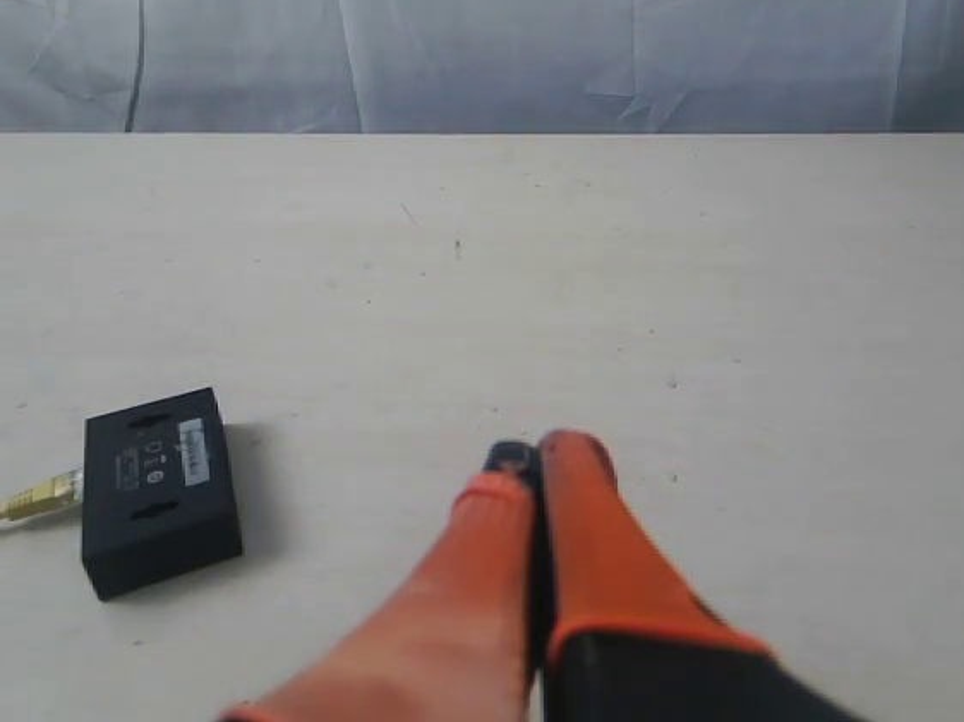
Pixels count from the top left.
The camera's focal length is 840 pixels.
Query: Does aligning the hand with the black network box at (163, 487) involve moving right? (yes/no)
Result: no
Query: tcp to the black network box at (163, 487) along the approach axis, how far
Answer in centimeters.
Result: approximately 17.6 cm
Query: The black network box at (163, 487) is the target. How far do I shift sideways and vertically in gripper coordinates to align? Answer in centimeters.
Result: left: 14.3 cm and down: 11.6 cm
